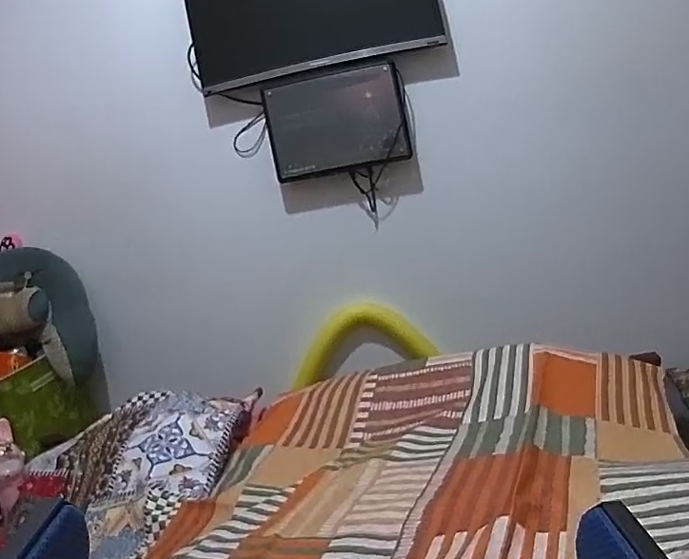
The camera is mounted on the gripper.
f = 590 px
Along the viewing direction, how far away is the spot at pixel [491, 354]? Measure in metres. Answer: 1.00 metres
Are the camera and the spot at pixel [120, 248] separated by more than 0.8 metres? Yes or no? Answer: yes
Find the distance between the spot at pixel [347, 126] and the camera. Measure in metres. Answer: 1.62 metres
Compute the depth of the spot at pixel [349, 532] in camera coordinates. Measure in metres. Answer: 0.60 metres
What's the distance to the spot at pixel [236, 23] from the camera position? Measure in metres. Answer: 1.60 metres
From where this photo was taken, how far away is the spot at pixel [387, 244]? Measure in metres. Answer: 1.75 metres
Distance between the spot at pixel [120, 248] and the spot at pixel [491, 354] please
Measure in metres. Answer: 1.32 metres
